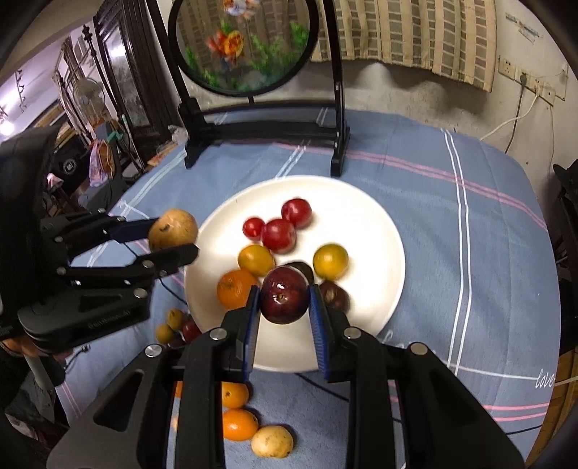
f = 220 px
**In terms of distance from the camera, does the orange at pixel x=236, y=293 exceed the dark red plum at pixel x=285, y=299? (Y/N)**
Y.

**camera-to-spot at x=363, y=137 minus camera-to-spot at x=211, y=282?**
14.6 cm.

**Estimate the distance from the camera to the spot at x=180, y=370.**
6.1 cm.

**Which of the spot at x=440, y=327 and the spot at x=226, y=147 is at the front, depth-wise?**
The spot at x=440, y=327.

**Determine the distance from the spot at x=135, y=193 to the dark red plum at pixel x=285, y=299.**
50.0 cm.

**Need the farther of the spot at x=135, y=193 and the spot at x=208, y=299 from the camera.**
The spot at x=135, y=193.

